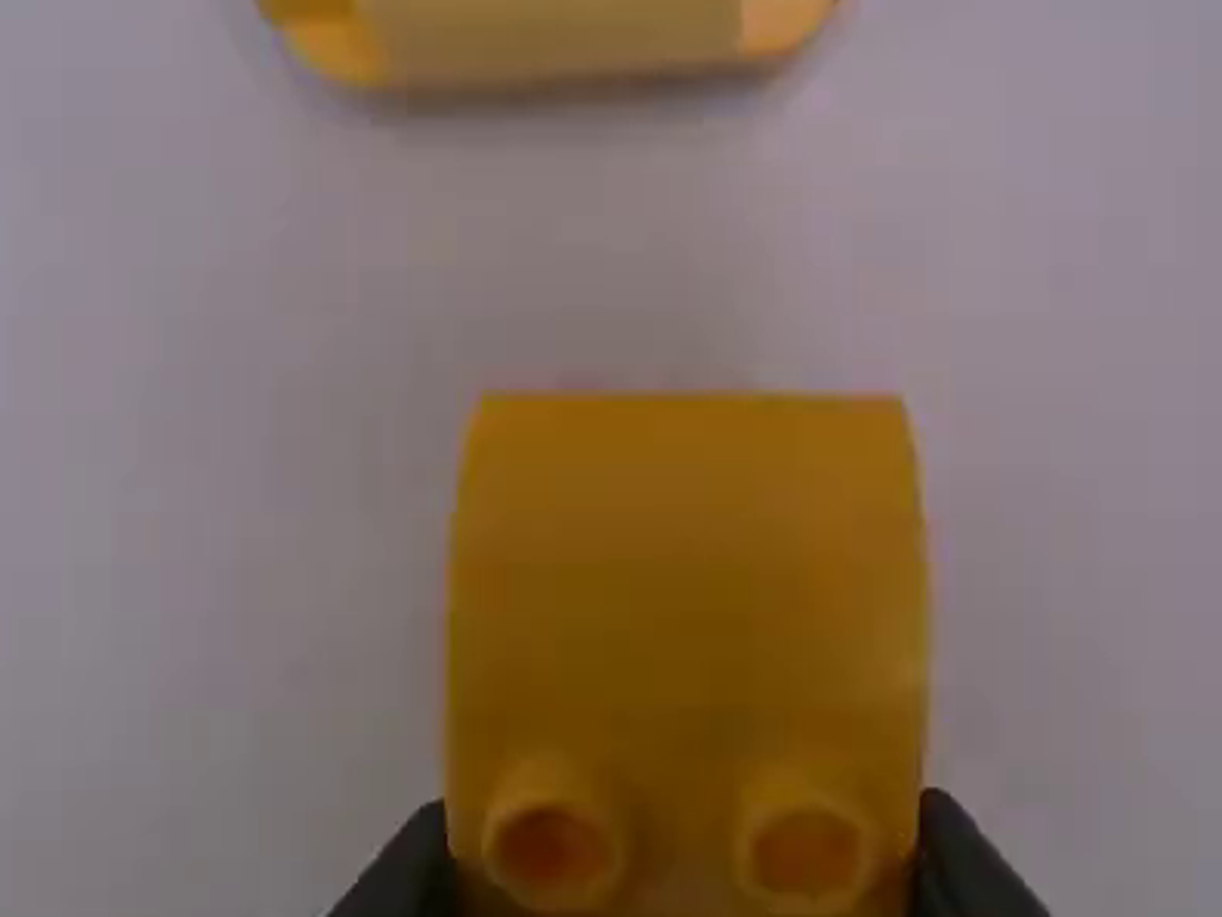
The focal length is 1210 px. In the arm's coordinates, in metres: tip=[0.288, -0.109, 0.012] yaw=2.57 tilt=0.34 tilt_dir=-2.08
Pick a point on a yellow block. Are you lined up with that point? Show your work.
Yellow block: pixel (692, 575)
Spot straight below the gripper: (686, 862)
Gap right in the image ≈ 0.000 m
Gap up in the image ≈ 0.025 m
Image right, in the arm's axes = (cos(yaw), sin(yaw)) = (cos(2.57), sin(2.57)) = (-0.841, 0.541)
Image up, in the arm's axes = (-sin(yaw), cos(yaw)) = (-0.541, -0.841)
Move = gap right × image right + gap up × image up = 0.000 × (-0.841, 0.541) + 0.025 × (-0.541, -0.841) = (-0.014, -0.021) m
Target = tip + move = (0.288, -0.109) + (-0.014, -0.021) = (0.274, -0.130) m
Length of the move = √((-0.014)² + (-0.021)²) = 0.025 m
Lined up (within 0.02 m)? 0.025 ≥ 0.02, so no
